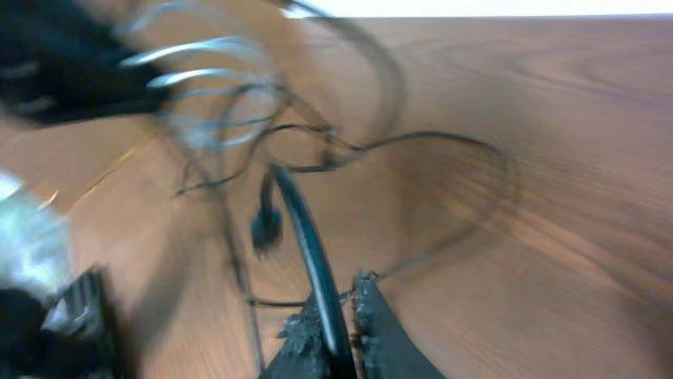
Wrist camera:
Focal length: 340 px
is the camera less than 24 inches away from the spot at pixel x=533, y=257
Yes
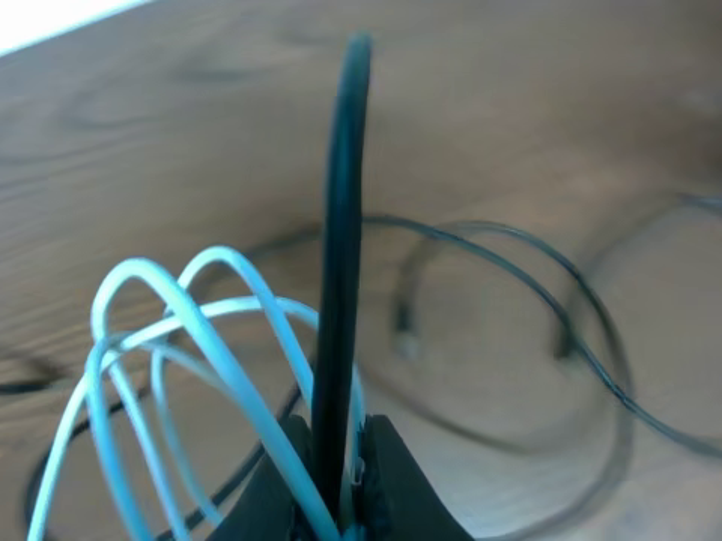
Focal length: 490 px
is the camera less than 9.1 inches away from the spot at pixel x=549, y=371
No
